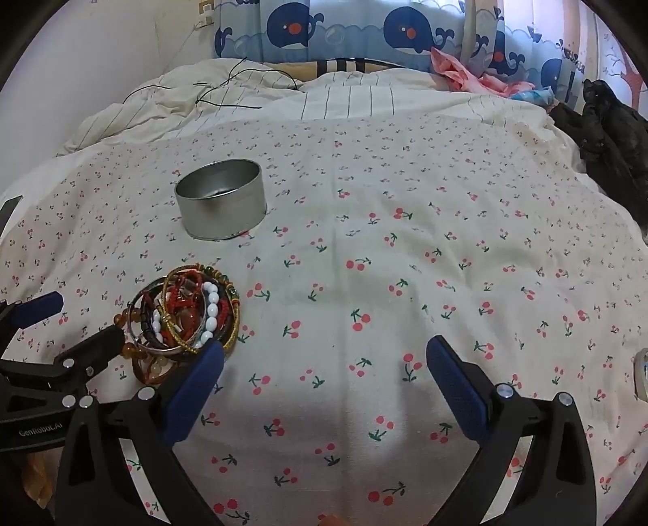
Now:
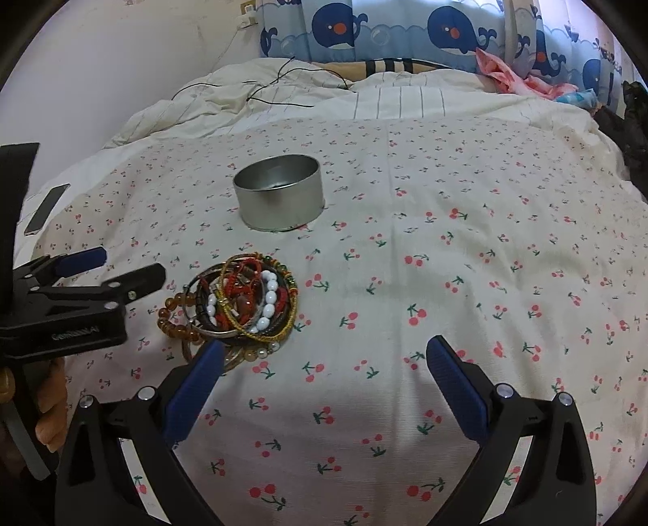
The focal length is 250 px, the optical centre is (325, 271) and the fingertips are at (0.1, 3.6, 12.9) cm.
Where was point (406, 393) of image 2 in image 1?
[354, 401]
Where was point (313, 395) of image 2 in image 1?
[262, 408]
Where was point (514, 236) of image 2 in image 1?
[462, 233]
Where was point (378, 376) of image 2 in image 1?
[324, 385]
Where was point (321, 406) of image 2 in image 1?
[271, 419]
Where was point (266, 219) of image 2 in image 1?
[208, 228]
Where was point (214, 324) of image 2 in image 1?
[160, 340]
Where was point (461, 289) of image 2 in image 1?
[405, 292]
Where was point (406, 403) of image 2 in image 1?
[355, 411]
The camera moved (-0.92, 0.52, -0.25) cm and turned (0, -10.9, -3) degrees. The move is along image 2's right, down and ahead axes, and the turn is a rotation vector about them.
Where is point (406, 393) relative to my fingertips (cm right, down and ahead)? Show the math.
In image 1: (354, 401)
Lens distortion: too large to triangulate
Estimated depth ~ 11.9 cm
Right of the camera ~ 4.4 cm
Down from the camera ~ 6.6 cm
Offset = (right, down, depth) - fingertips = (4.4, 6.6, 11.9) - (0.1, 3.6, 12.9) = (4.3, 3.0, -1.0) cm
Between the fingers? no
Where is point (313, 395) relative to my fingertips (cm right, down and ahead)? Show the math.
In image 1: (262, 408)
Lens distortion: too large to triangulate
Estimated depth ~ 13.2 cm
Right of the camera ~ -0.7 cm
Down from the camera ~ 7.2 cm
Offset = (right, down, depth) - fingertips = (-0.7, 7.2, 13.2) - (0.1, 3.6, 12.9) = (-0.8, 3.6, 0.3) cm
Between the fingers? no
